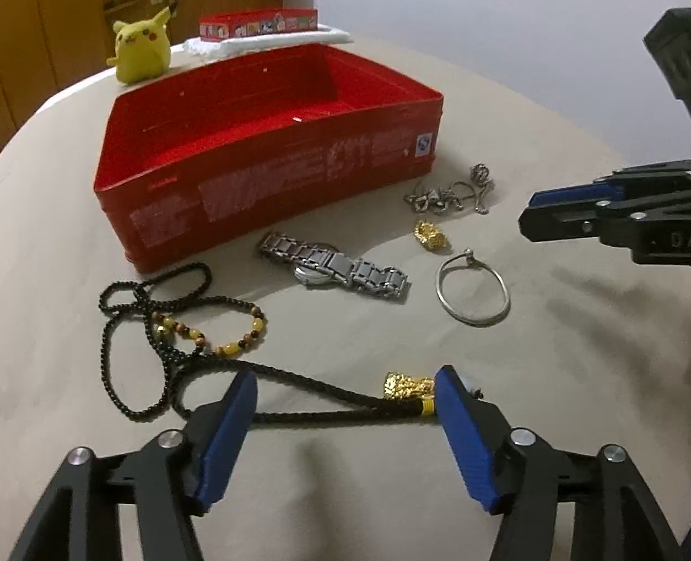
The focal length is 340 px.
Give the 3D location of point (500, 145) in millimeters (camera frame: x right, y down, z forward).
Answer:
(163, -143, 311)

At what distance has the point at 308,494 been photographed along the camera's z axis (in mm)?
117

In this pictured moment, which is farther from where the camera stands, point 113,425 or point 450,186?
point 450,186

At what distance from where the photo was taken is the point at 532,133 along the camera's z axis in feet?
1.139

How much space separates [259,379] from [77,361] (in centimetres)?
11.7

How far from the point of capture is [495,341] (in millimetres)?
164

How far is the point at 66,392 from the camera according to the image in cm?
13.5

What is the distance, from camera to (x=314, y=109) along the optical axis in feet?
1.136

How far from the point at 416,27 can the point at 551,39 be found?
0.665m

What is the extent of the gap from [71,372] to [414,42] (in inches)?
64.63

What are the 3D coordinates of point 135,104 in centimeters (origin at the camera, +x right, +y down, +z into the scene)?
(-22.6, -19.0, 27.5)

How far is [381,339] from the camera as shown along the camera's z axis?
16.5 cm

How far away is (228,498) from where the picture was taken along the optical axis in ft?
0.371

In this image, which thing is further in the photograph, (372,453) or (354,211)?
(354,211)

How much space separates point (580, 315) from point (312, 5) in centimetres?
244.4

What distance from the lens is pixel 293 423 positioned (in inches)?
5.38

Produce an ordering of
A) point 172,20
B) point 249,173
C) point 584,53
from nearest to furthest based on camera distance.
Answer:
point 249,173 < point 584,53 < point 172,20

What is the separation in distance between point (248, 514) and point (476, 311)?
0.152 m

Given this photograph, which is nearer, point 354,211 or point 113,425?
point 113,425

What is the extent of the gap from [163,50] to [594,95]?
1.152 metres

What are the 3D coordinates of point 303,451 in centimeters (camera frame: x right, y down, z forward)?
(-1.8, 7.2, 12.9)

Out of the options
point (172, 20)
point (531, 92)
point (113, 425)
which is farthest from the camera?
point (172, 20)

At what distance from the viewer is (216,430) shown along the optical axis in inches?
3.04
